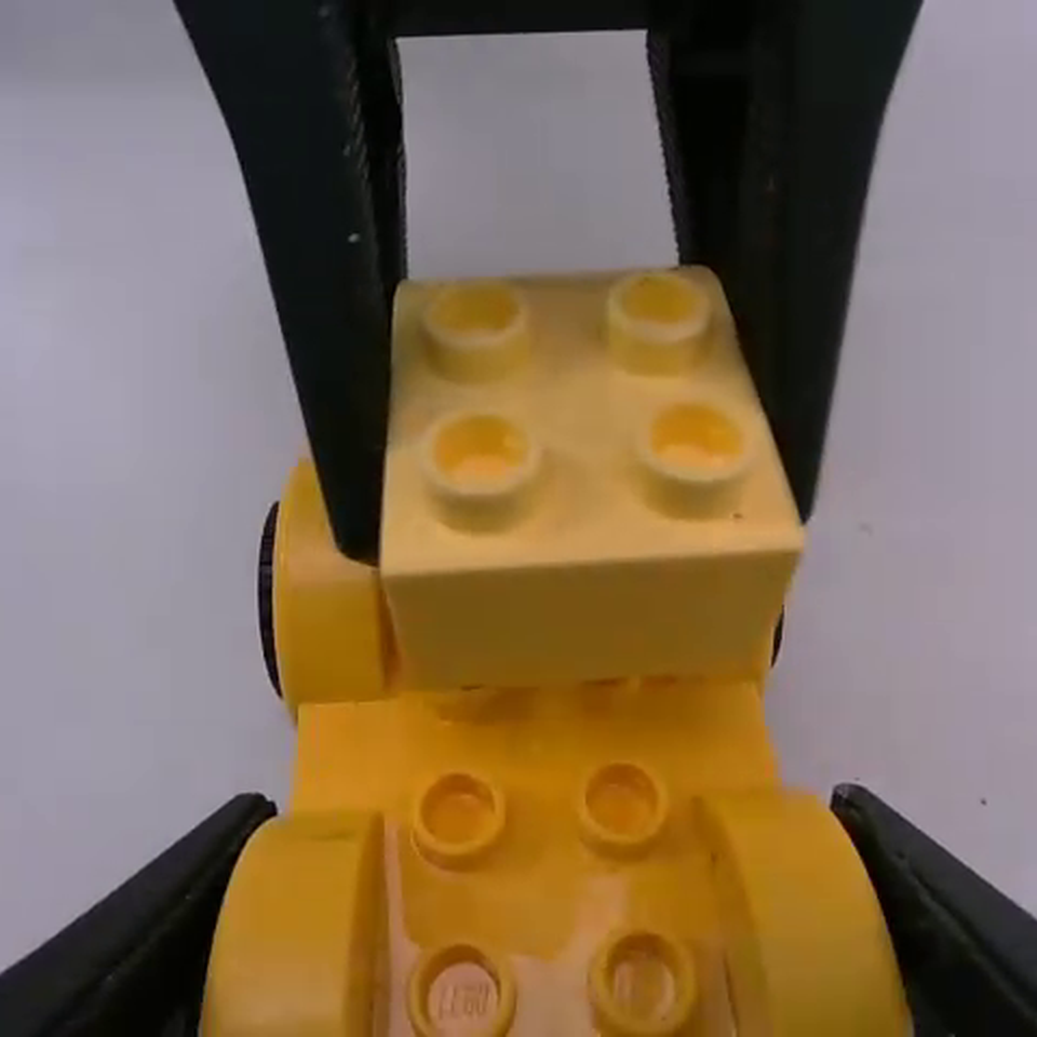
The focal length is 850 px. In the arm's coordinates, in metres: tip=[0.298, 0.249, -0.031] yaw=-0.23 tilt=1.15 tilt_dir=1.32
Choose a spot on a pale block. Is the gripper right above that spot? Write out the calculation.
Pale block: at (584, 595)
Going straight down, the gripper lands at: (548, 839)
Error right in the image ≈ 0.001 m
Error up in the image ≈ 0.007 m
Image right, in the arm's axes = (cos(yaw), sin(yaw)) = (cos(-0.23), sin(-0.23)) = (0.974, -0.228)
Image up, in the arm's axes = (-sin(yaw), cos(yaw)) = (0.228, 0.974)
Move = error right * image right + error up * image up = 0.001 * (0.974, -0.228) + 0.007 * (0.228, 0.974) = (0.003, 0.007) m
Target = tip + move = (0.298, 0.249) + (0.003, 0.007) = (0.301, 0.256) m
Length of the move = sqrt(0.003^2 + 0.007^2) = 0.008 m
Lined up (within 0.02 m)? 0.008 < 0.02, so yes
